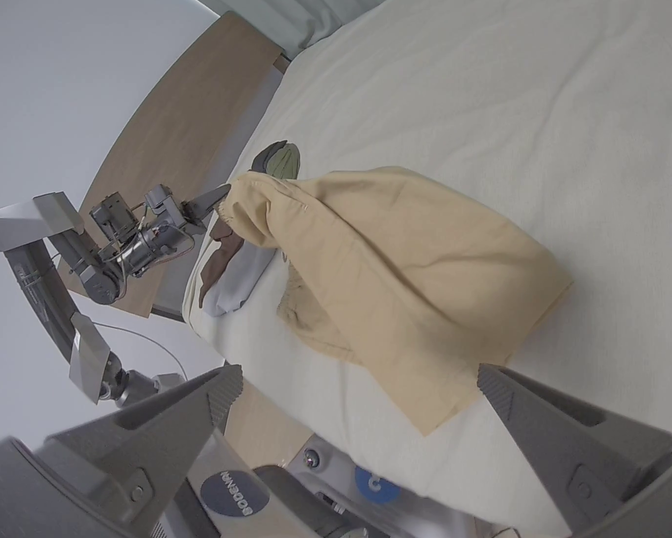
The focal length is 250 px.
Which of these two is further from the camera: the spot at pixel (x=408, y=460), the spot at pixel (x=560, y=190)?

spot at pixel (x=408, y=460)

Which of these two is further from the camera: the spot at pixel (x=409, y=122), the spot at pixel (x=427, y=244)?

spot at pixel (x=409, y=122)

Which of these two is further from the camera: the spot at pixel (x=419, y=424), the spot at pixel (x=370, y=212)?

spot at pixel (x=370, y=212)

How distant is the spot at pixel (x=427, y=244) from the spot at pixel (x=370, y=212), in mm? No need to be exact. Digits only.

80

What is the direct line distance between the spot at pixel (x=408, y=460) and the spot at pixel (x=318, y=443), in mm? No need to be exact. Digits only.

328

